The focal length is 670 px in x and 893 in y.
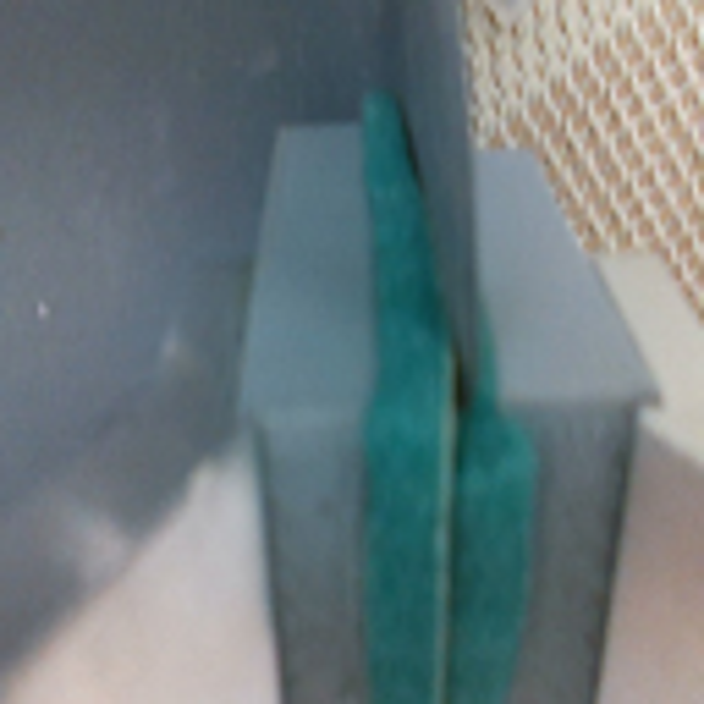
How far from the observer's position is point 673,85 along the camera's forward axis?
0.234 feet

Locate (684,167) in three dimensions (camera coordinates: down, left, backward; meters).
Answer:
(-0.016, -0.036, -0.074)

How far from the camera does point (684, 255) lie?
78 mm

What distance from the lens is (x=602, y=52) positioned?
0.070 metres

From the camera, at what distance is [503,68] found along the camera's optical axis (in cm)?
7.0

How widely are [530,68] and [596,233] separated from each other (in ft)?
0.054

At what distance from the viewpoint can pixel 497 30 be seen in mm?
70

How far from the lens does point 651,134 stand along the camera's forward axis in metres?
0.073

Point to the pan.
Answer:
[140,250]

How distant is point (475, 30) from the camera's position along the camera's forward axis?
70 mm

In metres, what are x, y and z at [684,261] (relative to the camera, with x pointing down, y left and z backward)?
(-0.008, -0.038, -0.078)

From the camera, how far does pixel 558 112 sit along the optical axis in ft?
0.235
